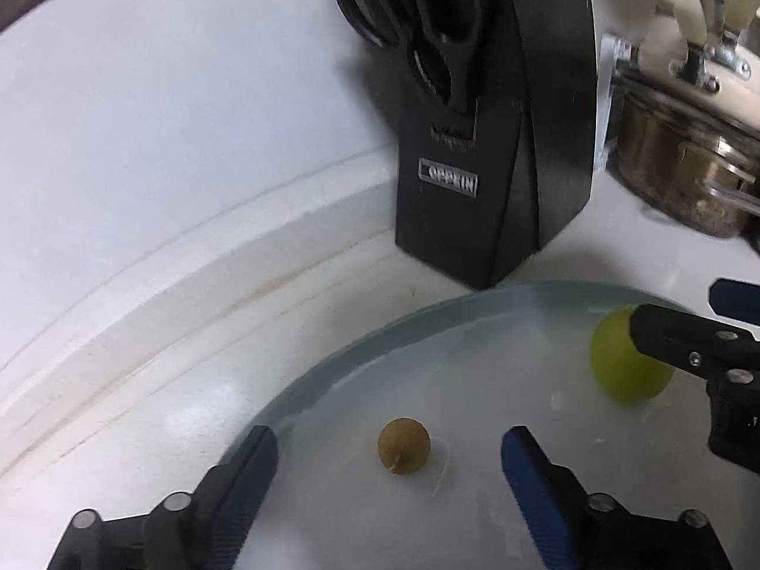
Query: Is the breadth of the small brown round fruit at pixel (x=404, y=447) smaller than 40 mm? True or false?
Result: true
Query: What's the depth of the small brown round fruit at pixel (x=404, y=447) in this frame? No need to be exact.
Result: 0.14 m
